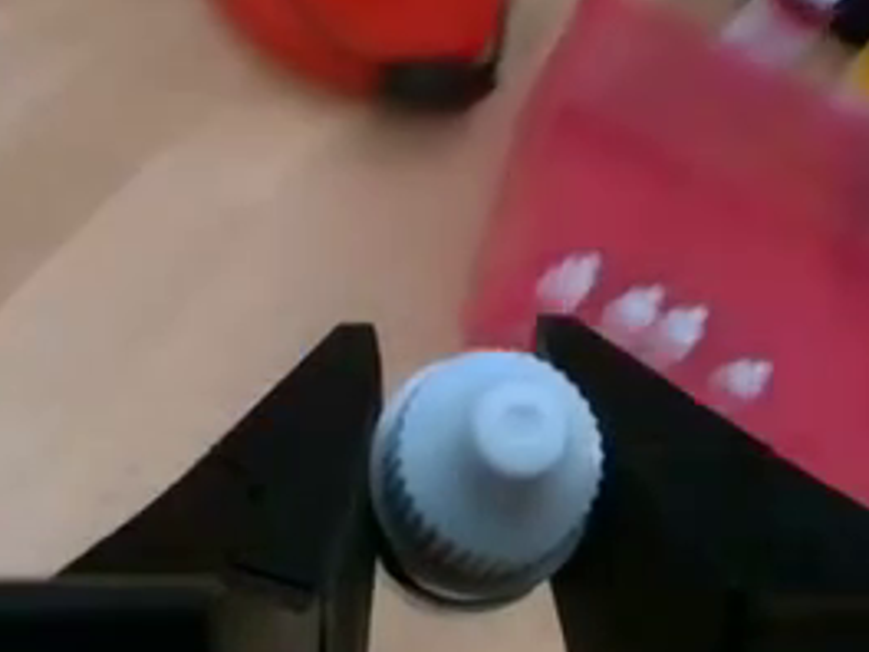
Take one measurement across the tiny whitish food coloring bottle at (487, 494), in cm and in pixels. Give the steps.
Actual size ≈ 1.9 cm
Endpoints: (487, 353), (487, 607)
Size in pixels = 607 − 353 = 254 px
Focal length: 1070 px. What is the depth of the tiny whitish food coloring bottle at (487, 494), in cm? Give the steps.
Depth = focal length × actual size ÷ size in pixels = 1070 × 1.9 ÷ 254 = 8.0 cm
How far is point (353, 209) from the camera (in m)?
0.45
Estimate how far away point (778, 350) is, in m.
0.49
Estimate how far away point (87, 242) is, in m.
0.40
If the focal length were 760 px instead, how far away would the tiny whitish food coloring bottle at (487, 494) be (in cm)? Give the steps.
Depth = focal length × actual size ÷ size in pixels = 760 × 1.9 ÷ 254 = 5.7 cm
